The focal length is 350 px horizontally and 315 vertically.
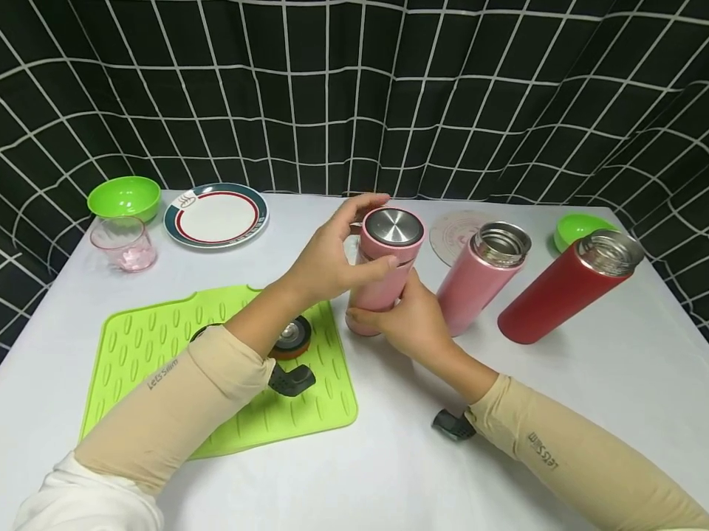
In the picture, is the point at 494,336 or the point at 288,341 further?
the point at 494,336

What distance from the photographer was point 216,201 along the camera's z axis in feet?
2.099

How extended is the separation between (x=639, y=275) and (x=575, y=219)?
167 millimetres

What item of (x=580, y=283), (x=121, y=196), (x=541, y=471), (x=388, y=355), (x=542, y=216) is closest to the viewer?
(x=541, y=471)

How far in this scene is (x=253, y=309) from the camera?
0.342 meters

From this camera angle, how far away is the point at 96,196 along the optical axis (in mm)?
576

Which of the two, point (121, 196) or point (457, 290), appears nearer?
point (457, 290)

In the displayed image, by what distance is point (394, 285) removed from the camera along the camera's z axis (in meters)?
0.414

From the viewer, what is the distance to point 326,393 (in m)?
0.447

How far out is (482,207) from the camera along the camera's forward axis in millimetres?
710

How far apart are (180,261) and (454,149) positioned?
505 millimetres

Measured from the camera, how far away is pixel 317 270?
333mm

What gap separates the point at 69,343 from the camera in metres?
0.457

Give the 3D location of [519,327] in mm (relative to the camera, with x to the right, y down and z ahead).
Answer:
(231, 96, 502)

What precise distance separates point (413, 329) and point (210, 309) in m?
0.301

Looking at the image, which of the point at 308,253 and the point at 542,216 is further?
the point at 542,216

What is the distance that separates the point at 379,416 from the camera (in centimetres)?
43.8

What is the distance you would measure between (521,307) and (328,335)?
0.272m

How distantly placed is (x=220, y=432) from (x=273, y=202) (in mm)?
432

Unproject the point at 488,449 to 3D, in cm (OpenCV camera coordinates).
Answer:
(16.1, 24.6, 42.8)

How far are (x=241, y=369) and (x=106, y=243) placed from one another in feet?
1.229

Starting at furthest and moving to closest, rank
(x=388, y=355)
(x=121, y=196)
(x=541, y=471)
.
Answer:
1. (x=121, y=196)
2. (x=388, y=355)
3. (x=541, y=471)

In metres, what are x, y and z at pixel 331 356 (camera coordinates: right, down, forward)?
(-0.031, 0.139, 0.480)
